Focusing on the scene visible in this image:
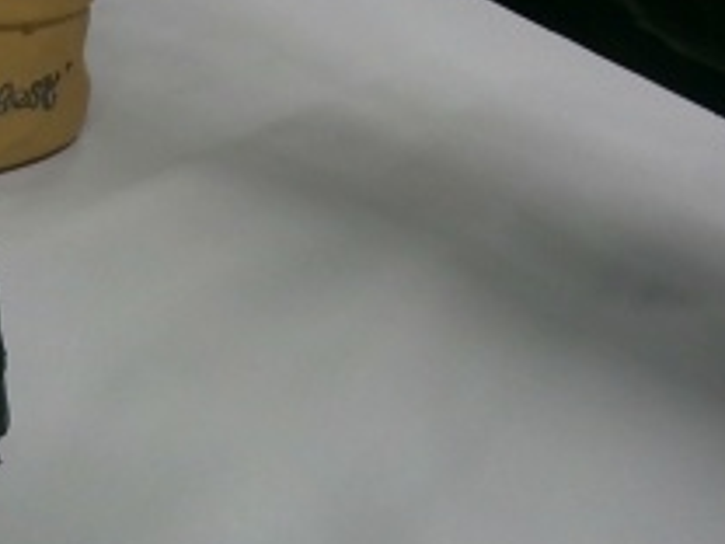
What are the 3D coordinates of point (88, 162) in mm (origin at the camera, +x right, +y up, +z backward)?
(-105, 42, -281)

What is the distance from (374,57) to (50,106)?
0.217 meters

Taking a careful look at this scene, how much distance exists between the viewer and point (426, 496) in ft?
0.715

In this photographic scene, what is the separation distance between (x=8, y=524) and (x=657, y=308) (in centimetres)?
26.0

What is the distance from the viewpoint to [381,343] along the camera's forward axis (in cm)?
25.8

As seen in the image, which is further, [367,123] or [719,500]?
[367,123]

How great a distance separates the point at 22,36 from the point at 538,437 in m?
0.210

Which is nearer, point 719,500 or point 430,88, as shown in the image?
point 719,500

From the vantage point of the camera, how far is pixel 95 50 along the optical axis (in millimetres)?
344

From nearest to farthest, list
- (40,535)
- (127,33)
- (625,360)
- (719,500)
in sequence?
(40,535)
(719,500)
(625,360)
(127,33)

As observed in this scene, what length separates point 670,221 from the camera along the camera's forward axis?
38.7cm

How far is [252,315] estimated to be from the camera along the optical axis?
24.9 centimetres

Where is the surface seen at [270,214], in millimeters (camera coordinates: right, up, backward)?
(-36, 22, -292)

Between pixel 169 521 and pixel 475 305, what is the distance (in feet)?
0.481

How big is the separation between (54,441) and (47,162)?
0.408 feet

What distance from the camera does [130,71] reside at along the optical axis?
33.9 centimetres

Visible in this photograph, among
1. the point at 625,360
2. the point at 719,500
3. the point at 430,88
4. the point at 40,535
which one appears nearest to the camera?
the point at 40,535

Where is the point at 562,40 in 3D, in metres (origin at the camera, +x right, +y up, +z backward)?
(0.140, 0.164, -0.542)

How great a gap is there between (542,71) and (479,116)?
4.07 inches

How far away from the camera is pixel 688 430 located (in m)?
0.274

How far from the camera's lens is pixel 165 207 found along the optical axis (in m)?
0.275

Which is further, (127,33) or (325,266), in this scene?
(127,33)

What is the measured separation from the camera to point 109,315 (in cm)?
22.9
